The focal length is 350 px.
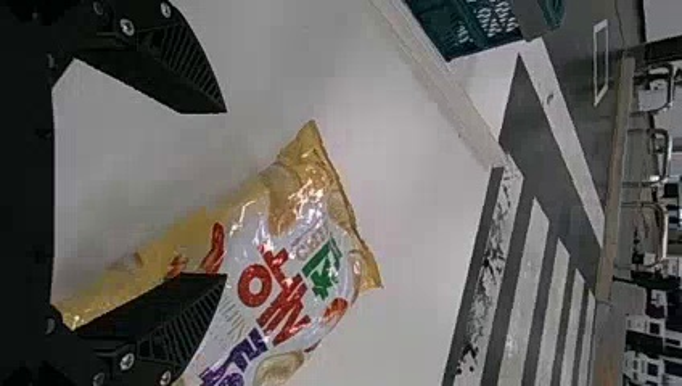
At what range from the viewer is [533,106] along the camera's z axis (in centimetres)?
310.2

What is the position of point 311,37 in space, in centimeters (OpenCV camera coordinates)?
(-3.7, -16.1, 36.5)

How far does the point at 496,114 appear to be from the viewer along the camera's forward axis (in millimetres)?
699

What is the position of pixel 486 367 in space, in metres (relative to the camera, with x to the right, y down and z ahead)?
(1.001, 1.260, 2.481)

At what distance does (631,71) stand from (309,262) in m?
8.843

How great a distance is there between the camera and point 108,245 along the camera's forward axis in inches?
9.52

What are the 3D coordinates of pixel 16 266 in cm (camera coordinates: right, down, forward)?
(-9.5, 2.2, 10.1)

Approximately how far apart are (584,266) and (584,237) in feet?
1.292

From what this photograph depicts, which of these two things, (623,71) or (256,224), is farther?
(623,71)

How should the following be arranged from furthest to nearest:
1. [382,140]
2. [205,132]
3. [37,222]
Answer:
[382,140] > [205,132] > [37,222]

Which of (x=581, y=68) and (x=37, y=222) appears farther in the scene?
(x=581, y=68)

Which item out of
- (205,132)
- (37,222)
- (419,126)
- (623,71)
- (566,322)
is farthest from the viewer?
(623,71)

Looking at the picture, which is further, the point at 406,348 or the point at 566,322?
the point at 566,322

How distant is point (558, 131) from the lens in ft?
12.106

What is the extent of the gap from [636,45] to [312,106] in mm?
10583

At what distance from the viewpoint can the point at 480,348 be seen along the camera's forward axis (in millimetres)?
2405

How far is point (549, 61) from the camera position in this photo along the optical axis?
11.209 feet

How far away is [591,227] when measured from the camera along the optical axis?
489.8 centimetres

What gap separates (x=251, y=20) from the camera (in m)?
0.317

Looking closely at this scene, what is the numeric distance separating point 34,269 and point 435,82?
1.646 ft

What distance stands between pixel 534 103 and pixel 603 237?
12.538 ft

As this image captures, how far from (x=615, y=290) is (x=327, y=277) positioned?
262.26 inches

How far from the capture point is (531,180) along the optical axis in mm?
3084
